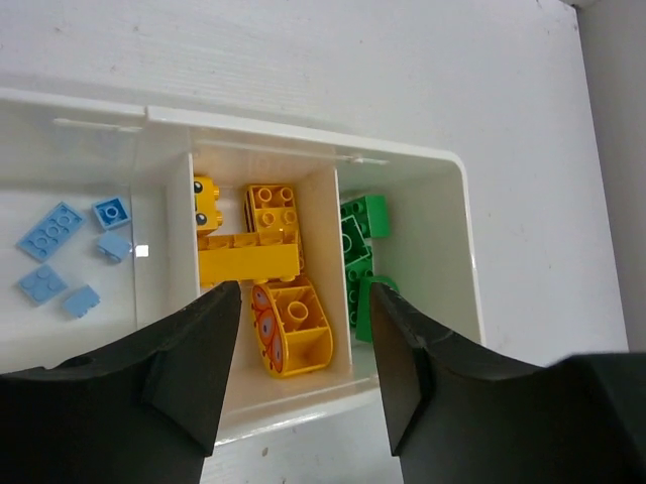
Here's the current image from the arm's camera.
After swapping the blue brick @ (41,242) with the green studded plastic brick @ (368,209), is the green studded plastic brick @ (368,209) on the right or left side of the blue brick @ (41,242), as seen by the camera?
=> left
After a horizontal flip of the picture, would the green studded plastic brick @ (368,209) sit further to the right or left than the blue brick @ (41,242)?
=> left
